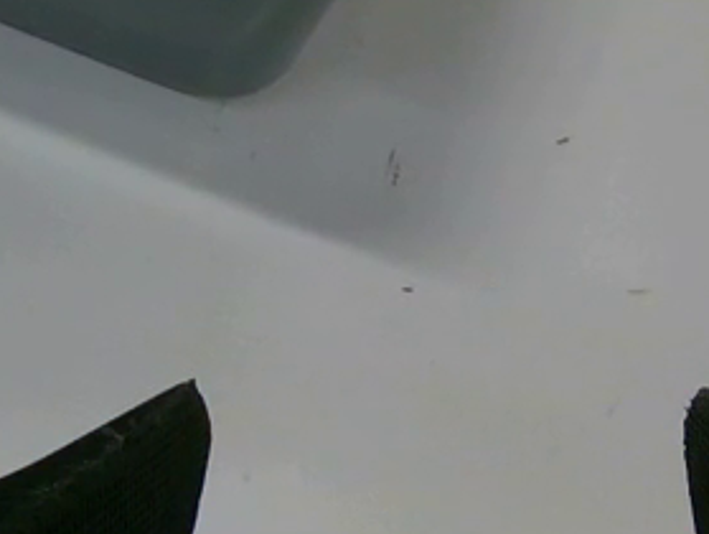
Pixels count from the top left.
| estimated 3D distance, point (125,484) to point (321,469) | 9.3 in |
| point (44,296) depth | 13.6 in |
| lens-to-point (603,29) distance | 18.8 in |
| closest to lens, point (415,105) or point (321,469) | Point (321,469) |
| shallower of point (125,484) and point (336,19) | Point (125,484) |
